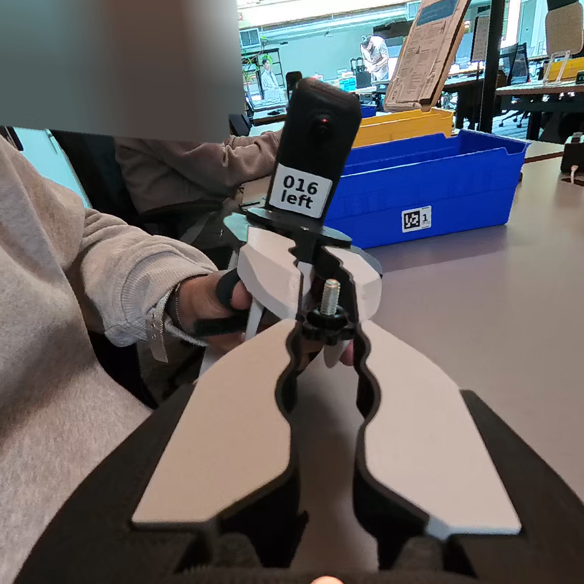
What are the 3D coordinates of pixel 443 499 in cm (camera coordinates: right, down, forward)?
(2.8, 3.9, 6.1)

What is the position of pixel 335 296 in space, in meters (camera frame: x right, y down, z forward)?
(0.019, 0.003, 0.144)

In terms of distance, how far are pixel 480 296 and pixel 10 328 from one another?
0.383 metres

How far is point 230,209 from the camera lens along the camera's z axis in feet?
3.771

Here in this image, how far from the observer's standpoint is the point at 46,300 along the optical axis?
0.279 meters

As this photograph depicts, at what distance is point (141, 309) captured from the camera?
1.028 feet

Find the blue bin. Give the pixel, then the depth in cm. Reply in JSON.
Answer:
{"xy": [452, 175], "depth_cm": 47.5}

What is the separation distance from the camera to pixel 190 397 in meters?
0.092

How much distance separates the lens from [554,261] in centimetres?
39.9

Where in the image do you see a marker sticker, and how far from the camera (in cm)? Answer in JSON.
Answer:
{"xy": [416, 219], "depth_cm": 50.7}

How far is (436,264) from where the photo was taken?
0.449 metres

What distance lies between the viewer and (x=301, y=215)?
286mm

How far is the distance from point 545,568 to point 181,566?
5.7cm

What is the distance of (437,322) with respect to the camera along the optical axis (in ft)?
1.113

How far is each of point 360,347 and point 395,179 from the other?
404 mm
